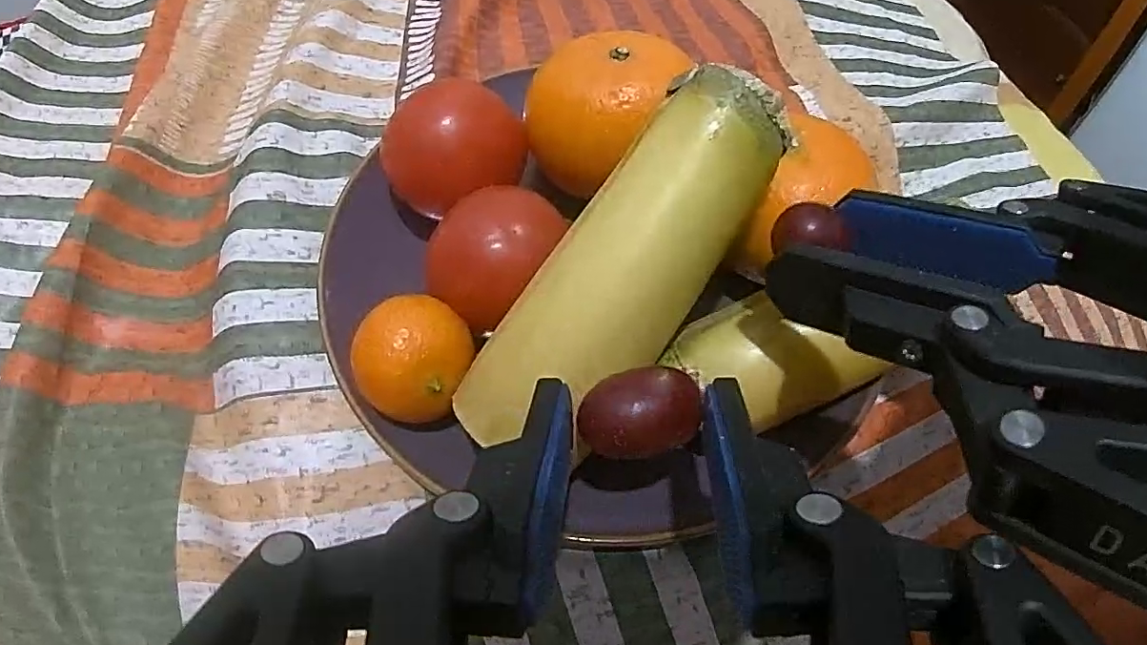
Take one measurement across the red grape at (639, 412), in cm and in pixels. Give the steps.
Real span ≈ 1.9 cm
Opposite edges: (630, 369), (649, 458)
Apparent span = sqrt((649 - 630)^2 + (458 - 369)^2) = 91 px
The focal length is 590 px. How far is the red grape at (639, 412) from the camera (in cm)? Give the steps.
Depth = focal length * real span / apparent span = 590 * 1.9 / 91 = 12.3 cm
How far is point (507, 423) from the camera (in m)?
0.125
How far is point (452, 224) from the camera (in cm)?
15.5
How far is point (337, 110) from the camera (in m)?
0.215
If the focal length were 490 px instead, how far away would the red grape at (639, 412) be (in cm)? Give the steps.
Depth = focal length * real span / apparent span = 490 * 1.9 / 91 = 10.2 cm
